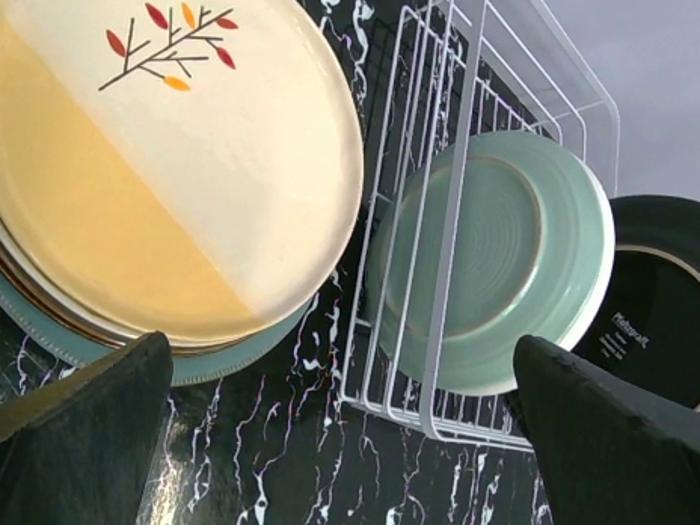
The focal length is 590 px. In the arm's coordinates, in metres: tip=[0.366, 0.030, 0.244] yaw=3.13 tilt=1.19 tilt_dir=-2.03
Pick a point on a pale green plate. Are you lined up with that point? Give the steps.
Pale green plate: at (534, 243)
Going straight down, the gripper lands at: (51, 337)
Offset right in the image ≈ 0.242 m
Offset up in the image ≈ 0.064 m
Image right, in the arm's axes = (cos(yaw), sin(yaw)) = (cos(3.13), sin(3.13)) = (-1.000, 0.012)
Image up, in the arm's axes = (-sin(yaw), cos(yaw)) = (-0.012, -1.000)
Move = offset right · image right + offset up · image up = 0.242 · (-1.000, 0.012) + 0.064 · (-0.012, -1.000) = (-0.243, -0.061) m
Goal = tip + move = (0.366, 0.030) + (-0.243, -0.061) = (0.123, -0.031) m
Distance to move = √((-0.243)² + (-0.061)²) = 0.251 m
Lined up (within 0.02 m)? 0.251 ≥ 0.02, so no
